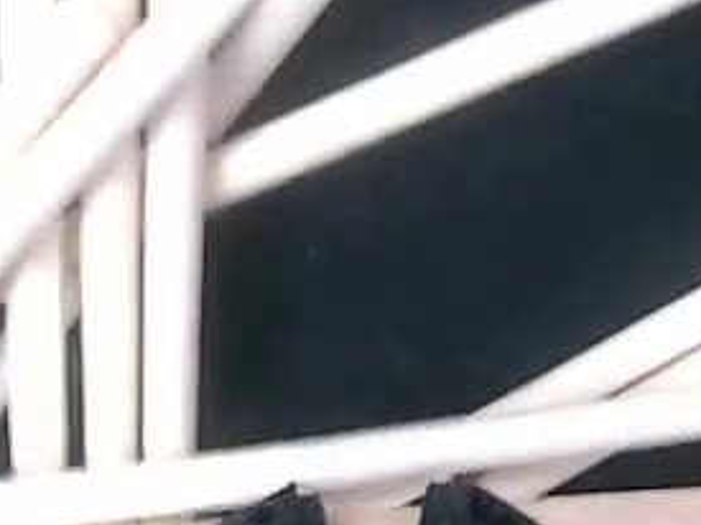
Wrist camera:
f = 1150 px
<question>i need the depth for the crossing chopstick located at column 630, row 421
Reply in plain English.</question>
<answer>Looking through the camera, the crossing chopstick located at column 630, row 421 is about 12.6 centimeters away.</answer>
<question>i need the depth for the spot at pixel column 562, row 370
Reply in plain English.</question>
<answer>Looking through the camera, the spot at pixel column 562, row 370 is about 13.3 centimeters away.</answer>
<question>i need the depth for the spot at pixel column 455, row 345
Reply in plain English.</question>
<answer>Looking through the camera, the spot at pixel column 455, row 345 is about 13.5 centimeters away.</answer>
